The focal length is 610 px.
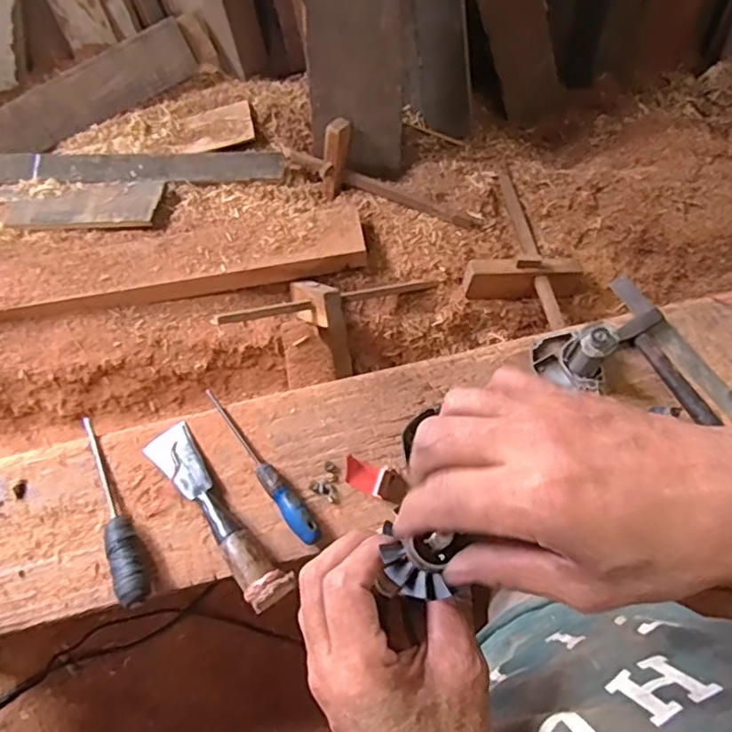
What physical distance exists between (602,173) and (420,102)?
1.133 ft

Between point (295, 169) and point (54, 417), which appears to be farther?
point (295, 169)

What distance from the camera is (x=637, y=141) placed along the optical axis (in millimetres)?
1111

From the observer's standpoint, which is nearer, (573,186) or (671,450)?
(671,450)

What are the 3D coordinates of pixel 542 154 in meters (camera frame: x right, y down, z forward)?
(0.339, -0.408, 1.169)

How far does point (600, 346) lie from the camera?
2.157 feet

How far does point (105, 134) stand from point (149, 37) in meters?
0.18

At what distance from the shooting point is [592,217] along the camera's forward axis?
40.09 inches

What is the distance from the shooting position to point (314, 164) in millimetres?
1076

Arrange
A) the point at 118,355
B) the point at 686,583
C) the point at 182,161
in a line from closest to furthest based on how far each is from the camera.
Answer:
the point at 686,583 < the point at 118,355 < the point at 182,161

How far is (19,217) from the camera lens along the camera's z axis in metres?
1.02

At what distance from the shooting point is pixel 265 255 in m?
0.93

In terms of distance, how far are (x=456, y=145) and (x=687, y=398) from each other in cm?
62.6

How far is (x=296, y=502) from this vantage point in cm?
69.0

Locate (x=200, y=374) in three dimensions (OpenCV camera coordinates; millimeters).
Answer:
(-257, 13, 943)

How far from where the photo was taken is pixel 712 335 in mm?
779

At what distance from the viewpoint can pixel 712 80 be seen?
1192mm

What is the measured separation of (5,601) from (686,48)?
151.1 cm

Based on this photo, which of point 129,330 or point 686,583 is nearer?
point 686,583

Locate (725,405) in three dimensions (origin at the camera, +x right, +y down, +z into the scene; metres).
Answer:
(0.438, 0.048, 0.741)

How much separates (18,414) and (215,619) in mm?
665

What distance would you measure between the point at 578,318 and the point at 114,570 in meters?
0.78

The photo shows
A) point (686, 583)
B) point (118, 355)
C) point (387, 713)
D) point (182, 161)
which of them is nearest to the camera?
point (686, 583)
